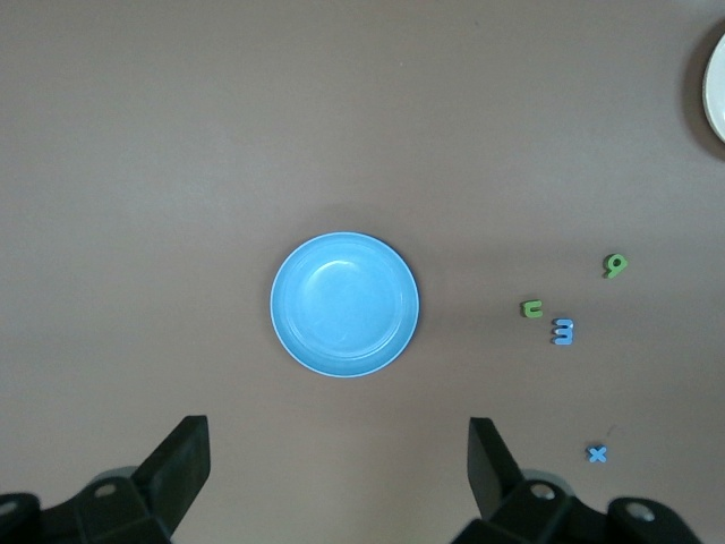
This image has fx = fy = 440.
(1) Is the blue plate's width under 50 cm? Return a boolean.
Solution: true
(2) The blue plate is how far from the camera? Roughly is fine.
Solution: about 61 cm
